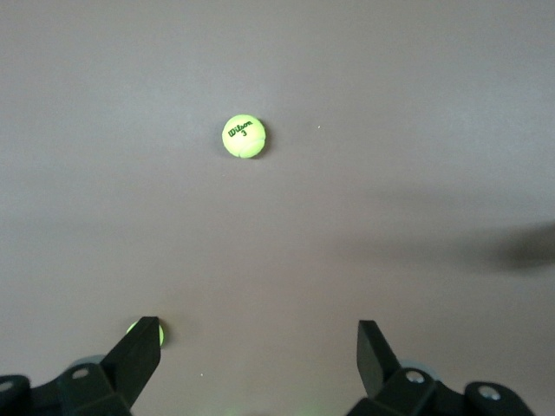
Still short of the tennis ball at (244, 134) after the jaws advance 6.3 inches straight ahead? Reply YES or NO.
YES
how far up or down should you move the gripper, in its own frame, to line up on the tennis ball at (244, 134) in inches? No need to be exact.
Looks like 6 inches up.
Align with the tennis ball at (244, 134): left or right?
Going by the photo, left.
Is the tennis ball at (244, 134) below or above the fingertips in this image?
The tennis ball at (244, 134) appears above the fingertips in the image.
